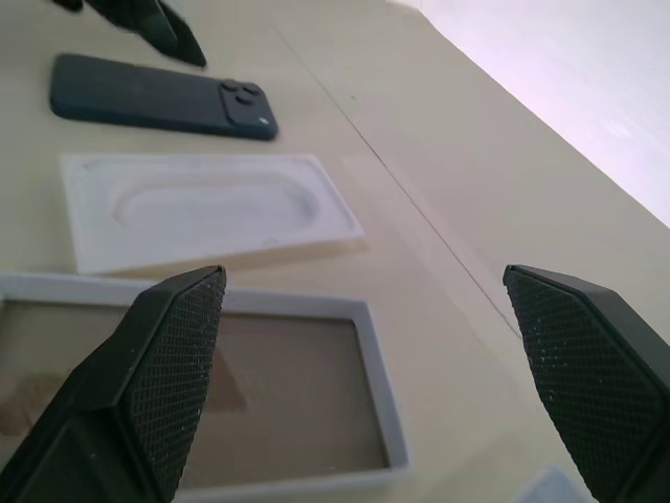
viewer distance to the spot at (54, 302) ... 19.1 cm
more remote of the spot at (455, 246) and the box located at (304, 398) ... The spot at (455, 246)
the spot at (157, 113) vs the spot at (634, 379) depth delta ... 24.7 cm
